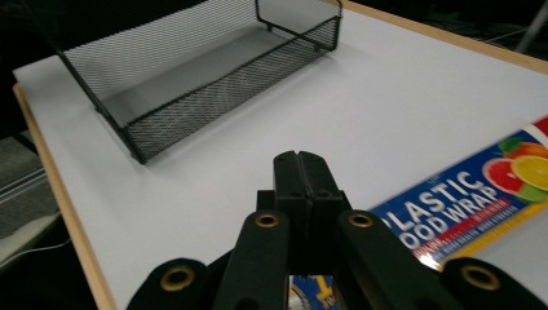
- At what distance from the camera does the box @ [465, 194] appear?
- 24.3 cm
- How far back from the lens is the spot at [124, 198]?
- 26.8 cm
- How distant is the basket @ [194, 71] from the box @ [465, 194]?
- 36.4 cm
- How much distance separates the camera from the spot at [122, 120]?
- 34.5 cm
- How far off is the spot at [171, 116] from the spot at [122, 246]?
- 12.6 cm
